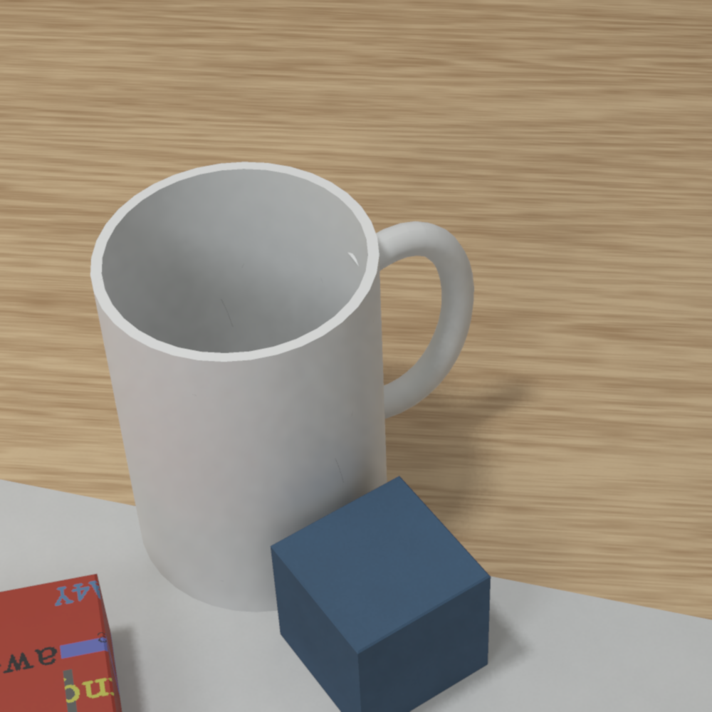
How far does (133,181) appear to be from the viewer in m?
0.682

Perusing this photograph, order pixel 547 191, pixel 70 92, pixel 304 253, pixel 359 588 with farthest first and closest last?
pixel 70 92 → pixel 547 191 → pixel 304 253 → pixel 359 588

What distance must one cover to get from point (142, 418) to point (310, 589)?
66 millimetres

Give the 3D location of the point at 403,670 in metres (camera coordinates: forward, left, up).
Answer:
(0.501, -0.013, -0.087)

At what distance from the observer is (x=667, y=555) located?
0.554 metres

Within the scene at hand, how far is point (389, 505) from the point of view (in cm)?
51.4

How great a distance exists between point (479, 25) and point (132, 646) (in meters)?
0.324

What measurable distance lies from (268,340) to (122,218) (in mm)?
81

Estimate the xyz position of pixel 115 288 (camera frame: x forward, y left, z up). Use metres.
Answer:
(0.510, 0.068, 0.019)

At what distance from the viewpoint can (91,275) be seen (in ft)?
1.601

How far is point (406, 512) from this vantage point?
513 mm

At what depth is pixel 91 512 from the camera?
573 millimetres

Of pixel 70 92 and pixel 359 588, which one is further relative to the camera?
pixel 70 92

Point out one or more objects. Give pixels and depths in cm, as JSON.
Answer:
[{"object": "mug", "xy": [267, 410], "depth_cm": 47.9}]

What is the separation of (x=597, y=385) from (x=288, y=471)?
145 millimetres

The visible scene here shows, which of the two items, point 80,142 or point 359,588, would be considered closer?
point 359,588

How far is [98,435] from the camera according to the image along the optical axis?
595mm

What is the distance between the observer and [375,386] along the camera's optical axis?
1.676 ft
